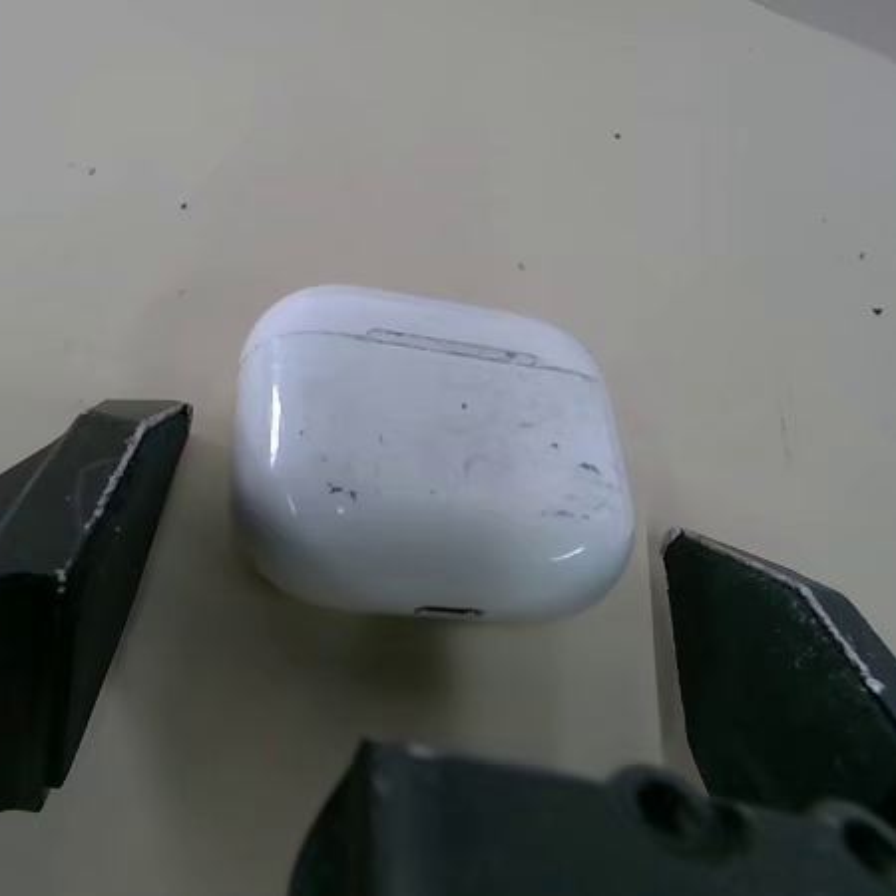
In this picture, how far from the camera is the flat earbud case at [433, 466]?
Approximately 0.088 m.
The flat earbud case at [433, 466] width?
Around 0.046 m, I'd say.
